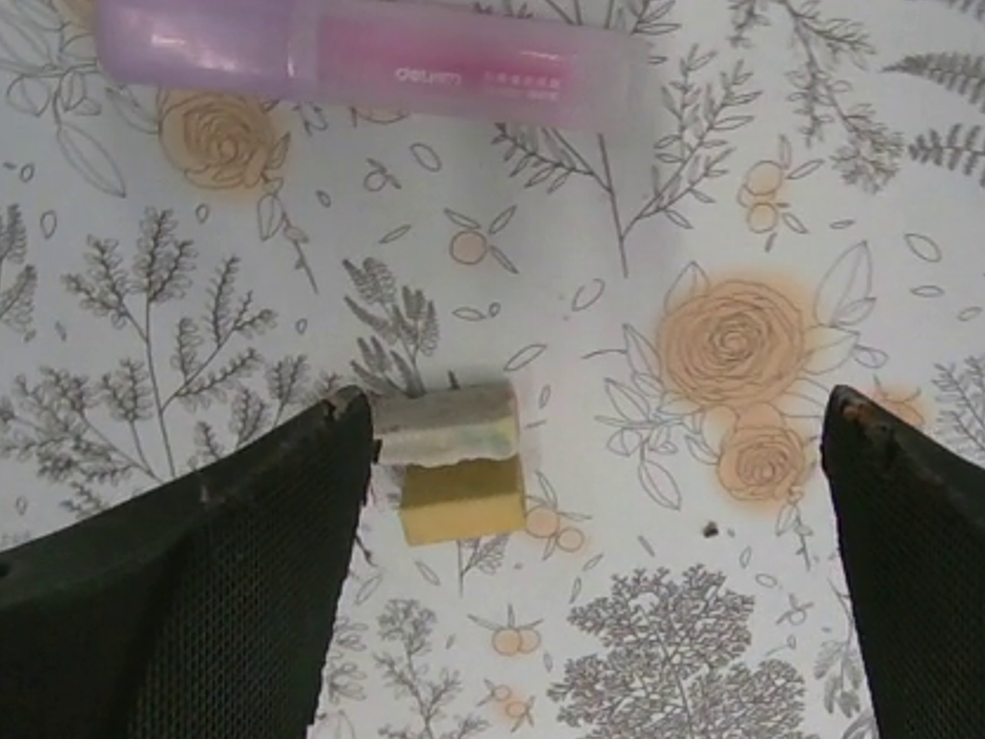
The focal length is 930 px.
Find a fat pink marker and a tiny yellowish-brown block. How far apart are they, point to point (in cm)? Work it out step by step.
Fat pink marker: pixel (168, 31), depth ≈ 19.1 cm
Tiny yellowish-brown block: pixel (468, 499), depth ≈ 24.5 cm
Difference across the image ≈ 12.2 cm
Depth difference = 24.5 - 19.1 = 5.4 cm
Total distance = √(difference across the image² + depth difference²) = √(12.2² + 5.4²) = 13.3 cm
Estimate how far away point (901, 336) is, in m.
0.260
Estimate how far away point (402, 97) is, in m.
0.205
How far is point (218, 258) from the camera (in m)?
0.232
